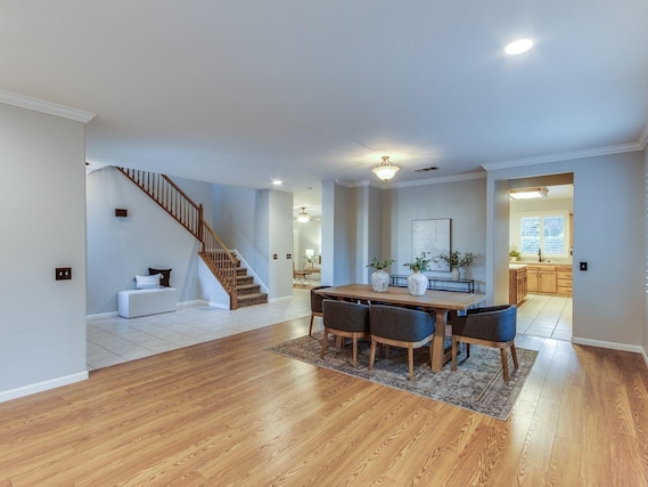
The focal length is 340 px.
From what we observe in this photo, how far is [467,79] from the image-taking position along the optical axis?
2.61 m

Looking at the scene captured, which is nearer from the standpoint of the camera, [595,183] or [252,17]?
[252,17]

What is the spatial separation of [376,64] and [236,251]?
23.1 feet

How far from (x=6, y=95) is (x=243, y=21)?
2.36m

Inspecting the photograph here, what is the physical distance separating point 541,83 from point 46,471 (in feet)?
14.0

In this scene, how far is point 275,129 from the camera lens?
3705 millimetres

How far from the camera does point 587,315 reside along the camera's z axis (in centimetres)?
461

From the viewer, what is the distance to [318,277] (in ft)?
43.7

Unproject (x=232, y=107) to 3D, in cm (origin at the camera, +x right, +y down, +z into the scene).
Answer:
(-84, -124, 313)

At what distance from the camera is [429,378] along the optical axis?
136 inches

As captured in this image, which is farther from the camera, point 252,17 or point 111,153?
point 111,153

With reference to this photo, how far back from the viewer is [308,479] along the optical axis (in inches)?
78.0

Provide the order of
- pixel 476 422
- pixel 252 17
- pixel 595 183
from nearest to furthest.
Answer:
pixel 252 17 < pixel 476 422 < pixel 595 183

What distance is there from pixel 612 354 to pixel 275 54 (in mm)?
4989

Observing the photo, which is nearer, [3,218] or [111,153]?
[3,218]

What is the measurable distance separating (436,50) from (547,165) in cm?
356

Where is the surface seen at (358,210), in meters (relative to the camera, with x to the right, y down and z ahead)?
(0.68, -0.66, 6.93)

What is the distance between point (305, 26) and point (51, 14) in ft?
4.54

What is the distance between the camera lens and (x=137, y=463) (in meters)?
2.09

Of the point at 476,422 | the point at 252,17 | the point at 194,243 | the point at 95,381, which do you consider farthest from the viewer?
the point at 194,243

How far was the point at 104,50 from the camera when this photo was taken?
2.19 meters

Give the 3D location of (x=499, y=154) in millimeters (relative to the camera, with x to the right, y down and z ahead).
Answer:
(2384, -1212, 4771)

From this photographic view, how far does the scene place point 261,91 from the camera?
2.79 metres
